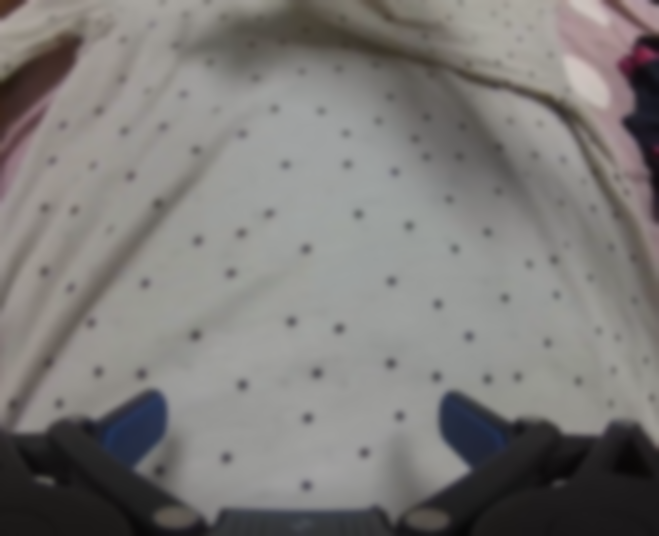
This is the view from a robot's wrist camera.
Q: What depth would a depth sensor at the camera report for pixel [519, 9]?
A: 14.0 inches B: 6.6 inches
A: A
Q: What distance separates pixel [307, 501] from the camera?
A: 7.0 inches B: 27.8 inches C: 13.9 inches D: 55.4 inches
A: A
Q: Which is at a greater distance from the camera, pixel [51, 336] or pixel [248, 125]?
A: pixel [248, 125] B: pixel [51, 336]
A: A
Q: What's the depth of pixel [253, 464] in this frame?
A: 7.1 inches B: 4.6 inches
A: A
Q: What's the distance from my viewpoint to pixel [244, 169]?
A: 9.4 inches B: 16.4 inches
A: A
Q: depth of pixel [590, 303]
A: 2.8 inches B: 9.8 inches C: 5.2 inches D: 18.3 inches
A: B
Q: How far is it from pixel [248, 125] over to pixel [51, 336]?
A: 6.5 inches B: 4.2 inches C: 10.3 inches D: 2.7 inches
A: A
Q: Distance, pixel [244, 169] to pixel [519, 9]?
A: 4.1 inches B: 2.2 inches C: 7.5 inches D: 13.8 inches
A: D
